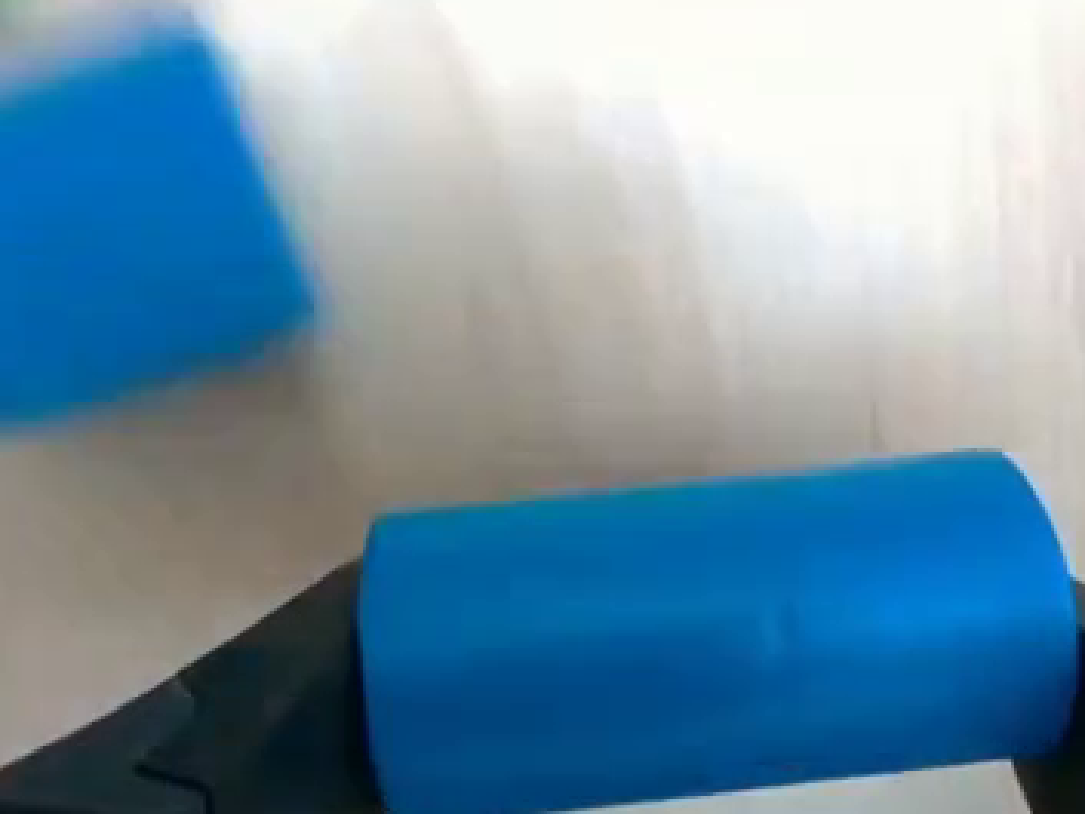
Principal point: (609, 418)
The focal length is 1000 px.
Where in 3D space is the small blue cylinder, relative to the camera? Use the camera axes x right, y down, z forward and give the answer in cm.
(0.9, 1.7, 8.0)

